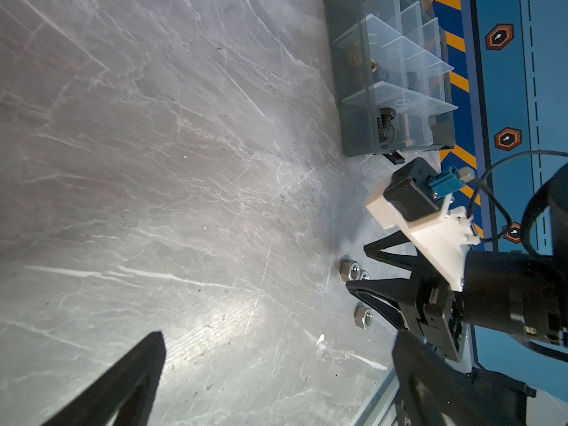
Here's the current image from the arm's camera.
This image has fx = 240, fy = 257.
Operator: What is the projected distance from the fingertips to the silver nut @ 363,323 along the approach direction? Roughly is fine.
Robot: around 15 centimetres
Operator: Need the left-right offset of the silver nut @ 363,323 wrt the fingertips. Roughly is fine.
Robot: right 11 centimetres
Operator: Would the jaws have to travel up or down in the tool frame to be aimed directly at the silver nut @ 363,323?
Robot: down
